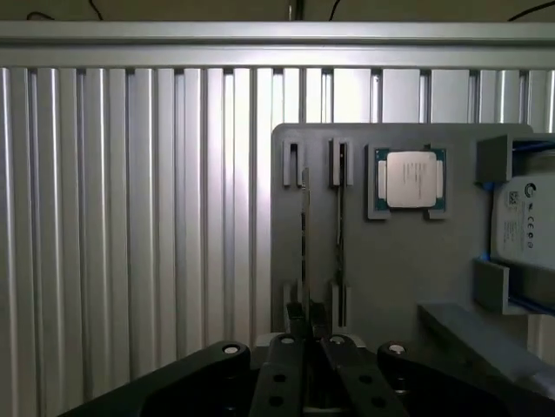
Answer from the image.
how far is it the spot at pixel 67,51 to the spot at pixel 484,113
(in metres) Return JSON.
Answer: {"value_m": 0.340}
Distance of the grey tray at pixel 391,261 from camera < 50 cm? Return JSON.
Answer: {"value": true}
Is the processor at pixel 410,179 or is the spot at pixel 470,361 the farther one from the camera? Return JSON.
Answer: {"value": "processor at pixel 410,179"}
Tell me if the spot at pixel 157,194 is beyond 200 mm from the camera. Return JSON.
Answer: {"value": true}
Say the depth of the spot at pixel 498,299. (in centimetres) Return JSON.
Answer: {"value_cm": 23.6}
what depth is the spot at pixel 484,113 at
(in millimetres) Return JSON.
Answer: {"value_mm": 275}
